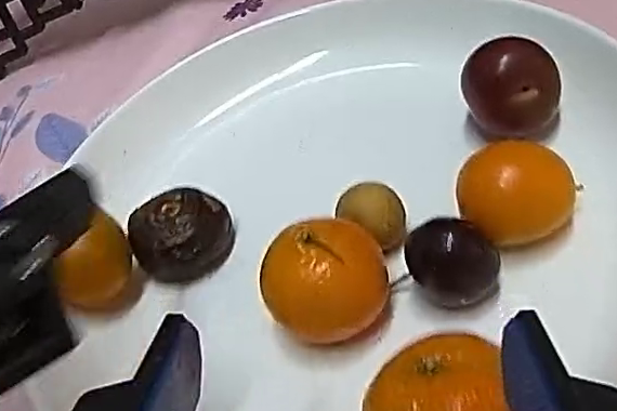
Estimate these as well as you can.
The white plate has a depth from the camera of 31.1cm.
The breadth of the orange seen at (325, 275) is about 4.0cm.
